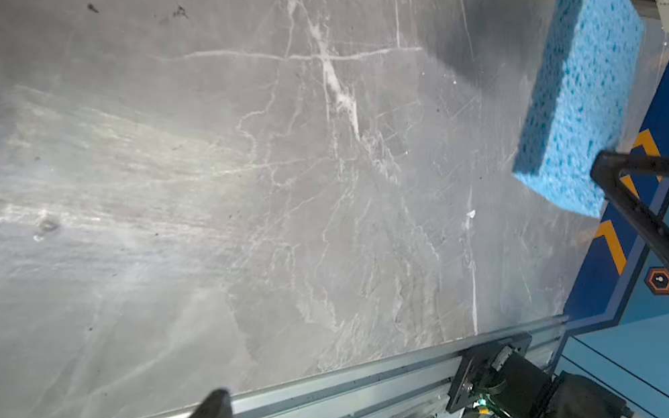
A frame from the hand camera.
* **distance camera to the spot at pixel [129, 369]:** 21cm.
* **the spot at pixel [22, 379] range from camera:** 19cm.
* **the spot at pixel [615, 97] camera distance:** 23cm.
